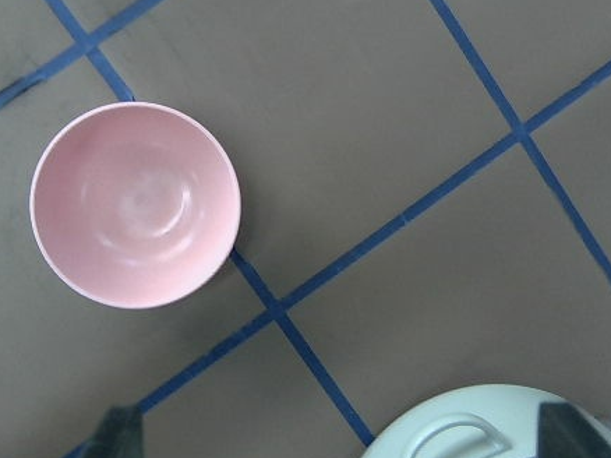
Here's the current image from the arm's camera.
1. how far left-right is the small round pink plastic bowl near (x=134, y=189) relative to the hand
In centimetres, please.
Left: 12.3 centimetres.
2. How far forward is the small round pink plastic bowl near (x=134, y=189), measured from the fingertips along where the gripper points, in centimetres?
31.4 centimetres.
